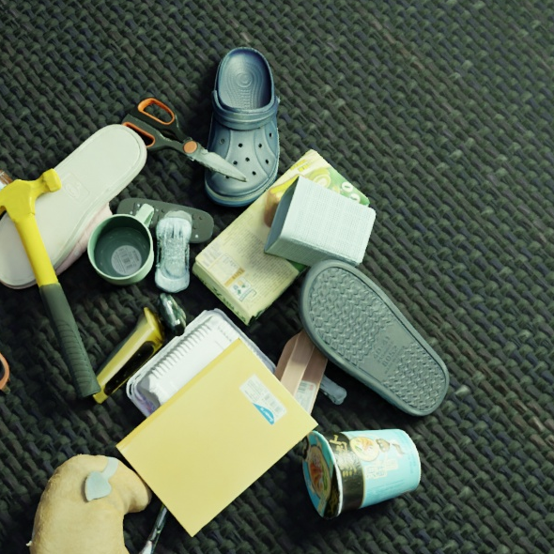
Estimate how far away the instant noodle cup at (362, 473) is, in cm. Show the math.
Opposite edges: (302, 472), (421, 472)
Physical size ~ 14.9 cm
Size in the image = 421 - 302 = 119 px
Focal length ~ 860 px
Distance from the camera = focal length * physical size / size in the image = 860 * 14.9 / 119 = 107.7 cm
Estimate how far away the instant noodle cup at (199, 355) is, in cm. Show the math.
Opposite edges: (126, 395), (258, 348)
Physical size ~ 18.2 cm
Size in the image = sqrt((258 - 126)**2 + (395 - 348)**2) = 140 px
Distance from the camera = focal length * physical size / size in the image = 860 * 18.2 / 140 = 111.8 cm
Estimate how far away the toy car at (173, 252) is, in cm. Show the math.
Opposite edges: (173, 211), (172, 293)
Physical size ~ 11.2 cm
Size in the image = sqrt((173 - 172)**2 + (293 - 211)**2) = 82 px
Distance from the camera = focal length * physical size / size in the image = 860 * 11.2 / 82 = 117.5 cm
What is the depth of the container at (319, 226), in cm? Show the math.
Opposite edges: (275, 212), (368, 243)
Physical size ~ 12.6 cm
Size in the image = sqrt((368 - 275)**2 + (243 - 212)**2) = 98 px
Distance from the camera = focal length * physical size / size in the image = 860 * 12.6 / 98 = 110.6 cm
